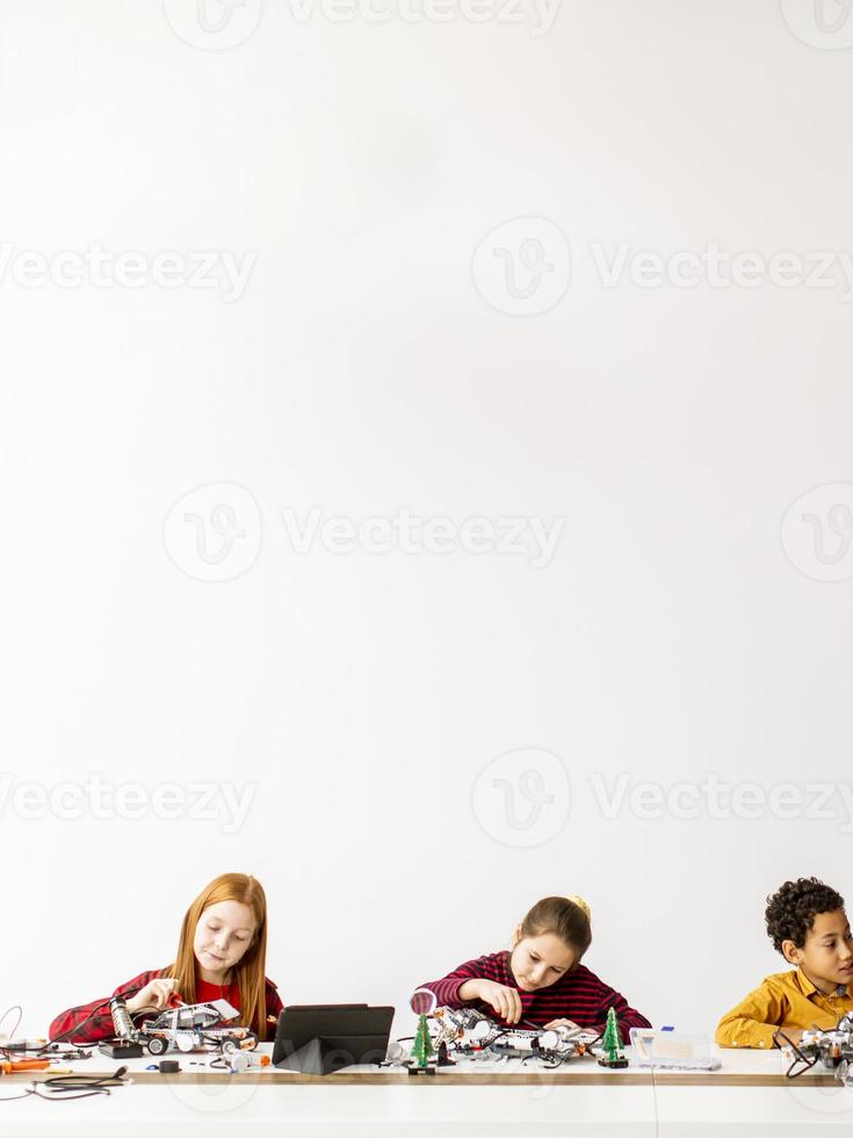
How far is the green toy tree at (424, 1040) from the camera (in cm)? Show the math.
Edges: (428, 1015), (421, 1074)
True size ≈ 12.3 cm
Size in the image = √((428 − 421)² + (1074 − 1015)²) = 59 px
Focal length ≈ 1390 px
Distance = focal length × true size ÷ size in the image = 1390 × 12.3 ÷ 59 = 289.8 cm
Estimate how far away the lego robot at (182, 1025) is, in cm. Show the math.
Edges: (108, 1042), (257, 1041)
True size ≈ 33.0 cm
Size in the image = √((257 − 108)² + (1042 − 1041)²) = 149 px
Distance = focal length × true size ÷ size in the image = 1390 × 33.0 ÷ 149 = 307.9 cm
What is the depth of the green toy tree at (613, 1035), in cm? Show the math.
Edges: (611, 1008), (611, 1069)
True size ≈ 12.9 cm
Size in the image = 1069 − 1008 = 61 px
Distance = focal length × true size ÷ size in the image = 1390 × 12.9 ÷ 61 = 294.0 cm
